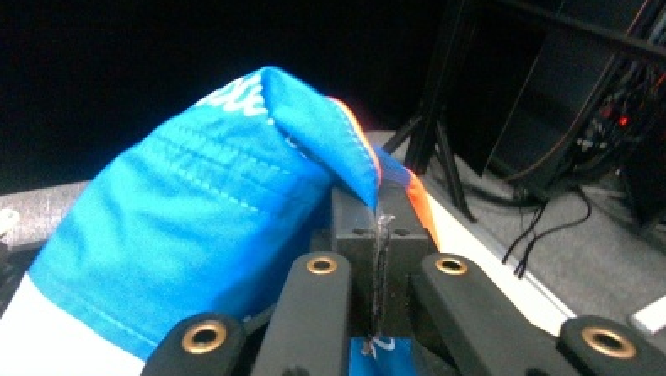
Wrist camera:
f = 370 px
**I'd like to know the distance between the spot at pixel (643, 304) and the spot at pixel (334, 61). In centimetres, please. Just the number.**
135.7

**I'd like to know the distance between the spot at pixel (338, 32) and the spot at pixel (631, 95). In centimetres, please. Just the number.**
131.4

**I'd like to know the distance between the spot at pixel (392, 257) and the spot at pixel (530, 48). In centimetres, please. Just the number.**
131.8

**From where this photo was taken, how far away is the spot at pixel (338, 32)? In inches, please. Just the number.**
46.8

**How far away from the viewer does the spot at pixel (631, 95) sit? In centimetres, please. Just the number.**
156.9

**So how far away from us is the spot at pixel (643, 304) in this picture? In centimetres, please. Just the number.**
127.1

